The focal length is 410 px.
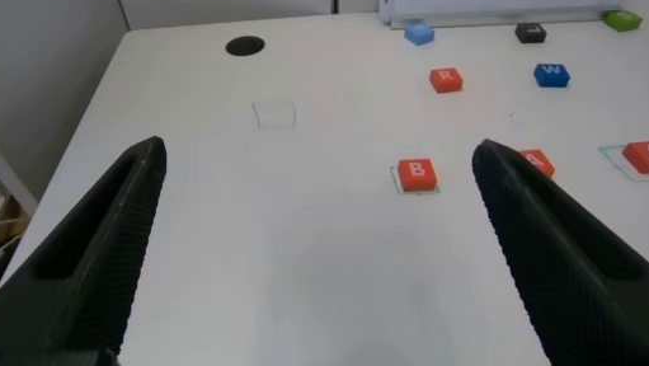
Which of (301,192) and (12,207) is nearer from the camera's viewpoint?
(301,192)

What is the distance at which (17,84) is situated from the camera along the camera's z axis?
0.475 metres

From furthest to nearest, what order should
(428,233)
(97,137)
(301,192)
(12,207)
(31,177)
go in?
(12,207), (31,177), (97,137), (301,192), (428,233)

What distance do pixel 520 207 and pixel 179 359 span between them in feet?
0.888

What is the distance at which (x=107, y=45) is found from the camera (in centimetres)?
65.8

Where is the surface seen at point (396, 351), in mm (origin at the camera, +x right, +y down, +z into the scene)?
(50, 119, 301)

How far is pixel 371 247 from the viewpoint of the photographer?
359 mm

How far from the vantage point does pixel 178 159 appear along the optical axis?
16.95 inches

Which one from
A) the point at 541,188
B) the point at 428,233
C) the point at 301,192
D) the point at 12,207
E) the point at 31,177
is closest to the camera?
the point at 541,188

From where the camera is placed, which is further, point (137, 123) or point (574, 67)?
point (574, 67)

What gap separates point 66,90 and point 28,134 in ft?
0.326

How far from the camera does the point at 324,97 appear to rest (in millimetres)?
506

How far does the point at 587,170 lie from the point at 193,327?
39.4 cm

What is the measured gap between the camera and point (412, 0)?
0.608 metres

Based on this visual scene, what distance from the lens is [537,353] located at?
0.995 feet

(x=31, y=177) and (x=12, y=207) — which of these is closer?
(x=31, y=177)

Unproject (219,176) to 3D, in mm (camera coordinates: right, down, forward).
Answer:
(-109, -7, 414)

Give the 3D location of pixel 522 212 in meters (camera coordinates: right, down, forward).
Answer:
(0.046, 0.007, 0.102)

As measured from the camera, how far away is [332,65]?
0.553 meters

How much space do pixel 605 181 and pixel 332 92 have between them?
0.296 m

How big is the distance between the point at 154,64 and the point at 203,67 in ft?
0.251

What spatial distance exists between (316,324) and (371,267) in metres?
0.067

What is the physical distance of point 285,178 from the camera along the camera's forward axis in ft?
1.353
